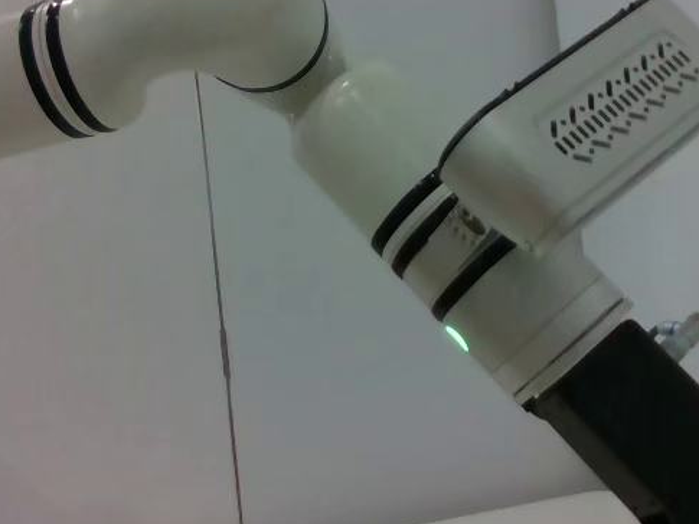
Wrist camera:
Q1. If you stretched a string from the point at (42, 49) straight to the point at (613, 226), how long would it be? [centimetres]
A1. 61.9 cm

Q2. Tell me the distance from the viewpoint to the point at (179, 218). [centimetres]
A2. 78.9 cm

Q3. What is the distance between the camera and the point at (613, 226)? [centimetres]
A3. 84.3 cm

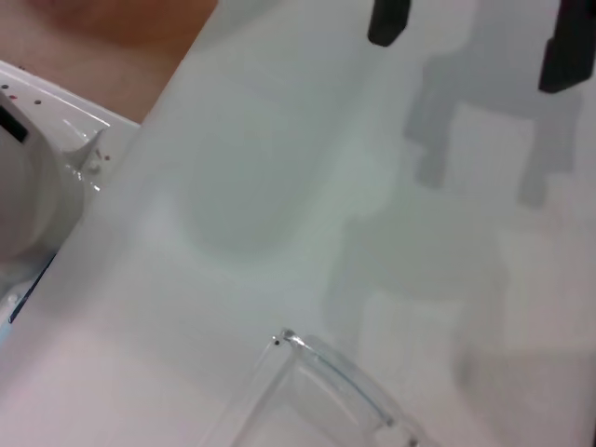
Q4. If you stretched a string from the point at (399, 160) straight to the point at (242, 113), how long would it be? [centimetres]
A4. 9.4 cm

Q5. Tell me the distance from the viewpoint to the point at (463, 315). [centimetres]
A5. 30.4 cm

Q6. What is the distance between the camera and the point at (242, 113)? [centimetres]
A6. 32.3 cm

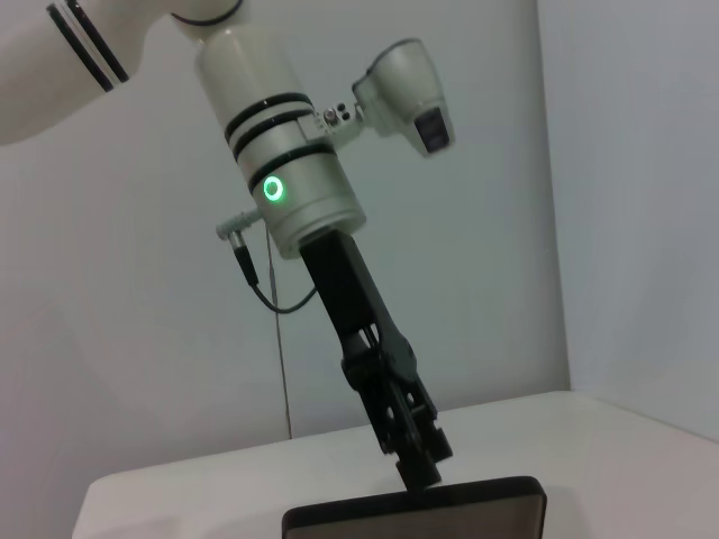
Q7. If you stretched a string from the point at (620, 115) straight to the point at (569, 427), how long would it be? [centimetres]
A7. 35.2 cm

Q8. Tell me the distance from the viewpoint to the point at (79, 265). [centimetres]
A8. 75.9 cm

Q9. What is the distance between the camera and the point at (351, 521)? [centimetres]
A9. 42.7 cm

